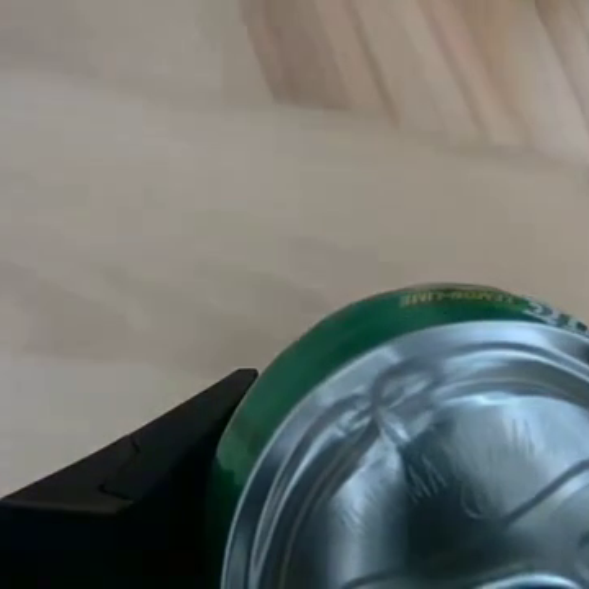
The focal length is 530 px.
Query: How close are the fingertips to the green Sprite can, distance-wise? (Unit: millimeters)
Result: 49
